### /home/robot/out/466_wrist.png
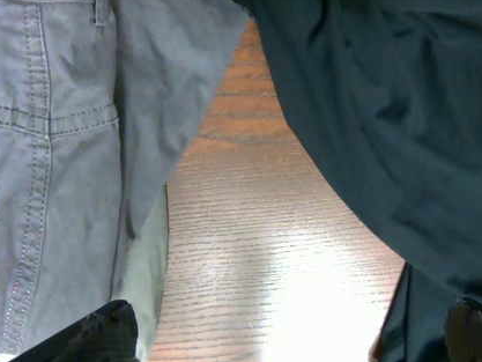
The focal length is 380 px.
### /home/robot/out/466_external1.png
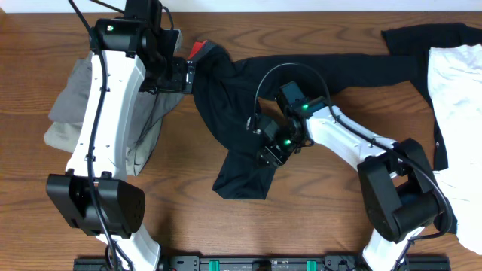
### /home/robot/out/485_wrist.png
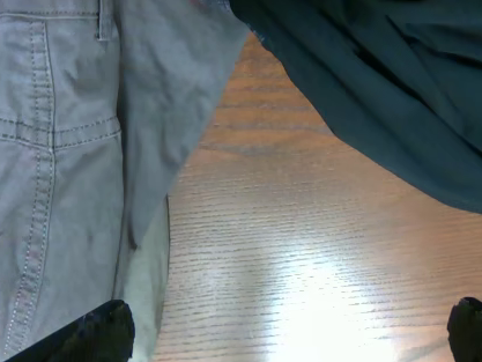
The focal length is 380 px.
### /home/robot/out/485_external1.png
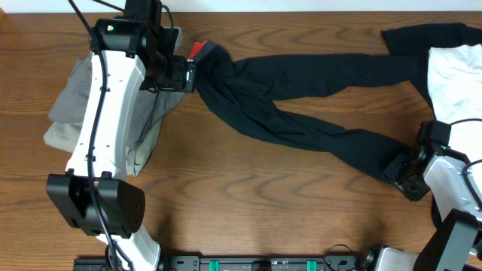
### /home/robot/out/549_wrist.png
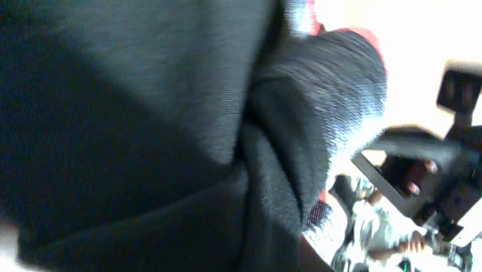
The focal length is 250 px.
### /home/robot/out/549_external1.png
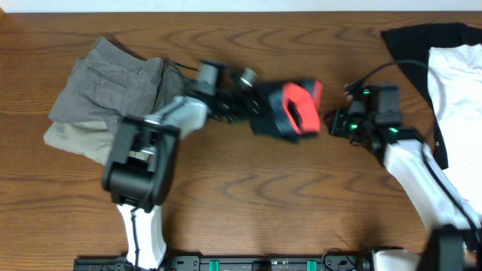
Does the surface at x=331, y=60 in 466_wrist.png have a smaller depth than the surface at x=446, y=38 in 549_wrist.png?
yes

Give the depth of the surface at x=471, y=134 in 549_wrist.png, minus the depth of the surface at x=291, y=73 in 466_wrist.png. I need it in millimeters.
-80

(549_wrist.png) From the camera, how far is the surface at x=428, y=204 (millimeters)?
197

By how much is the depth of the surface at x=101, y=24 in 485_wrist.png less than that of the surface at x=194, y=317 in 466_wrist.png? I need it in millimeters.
111

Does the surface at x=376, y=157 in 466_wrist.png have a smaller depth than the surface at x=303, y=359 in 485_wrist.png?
yes

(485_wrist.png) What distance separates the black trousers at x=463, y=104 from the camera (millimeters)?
272

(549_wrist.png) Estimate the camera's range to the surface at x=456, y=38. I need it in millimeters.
604

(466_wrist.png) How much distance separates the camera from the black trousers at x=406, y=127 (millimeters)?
275

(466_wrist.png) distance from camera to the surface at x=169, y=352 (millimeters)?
332

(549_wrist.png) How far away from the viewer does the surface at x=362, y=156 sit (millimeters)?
202

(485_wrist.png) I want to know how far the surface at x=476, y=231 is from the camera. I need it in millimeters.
301

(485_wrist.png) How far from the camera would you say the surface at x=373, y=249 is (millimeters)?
307

